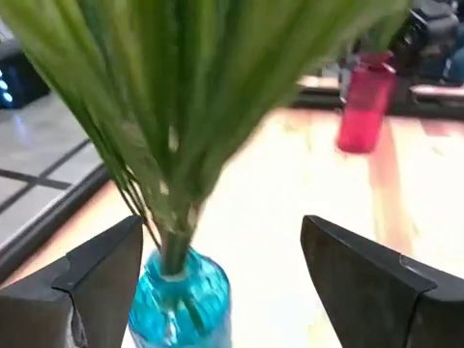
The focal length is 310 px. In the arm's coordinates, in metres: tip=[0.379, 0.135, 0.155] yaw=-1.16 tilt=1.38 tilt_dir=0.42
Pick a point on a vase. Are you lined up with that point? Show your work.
Vase: pixel (182, 294)
Spot straight below the gripper: (222, 231)
Gap right in the picture ≈ -0.019 m
Gap up in the picture ≈ 0.015 m, after correcting for the viewing angle (in raw pixels, the point is below the landing spot)
Picture right, in the arm's axes = (cos(yaw), sin(yaw)) = (cos(-1.16), sin(-1.16)) = (0.399, -0.917)
Picture up, in the arm's axes = (-sin(yaw), cos(yaw)) = (0.917, 0.399)
Move = gap right * picture right + gap up * picture up = -0.019 * (0.399, -0.917) + 0.015 * (0.917, 0.399) = (0.006, 0.023) m
New position = tip + move = (0.379, 0.135) + (0.006, 0.023) = (0.385, 0.158) m
Distance to move = sqrt(0.006^2 + 0.023^2) = 0.024 m
Lined up (within 0.02 m)? 0.024 >= 0.02, so no
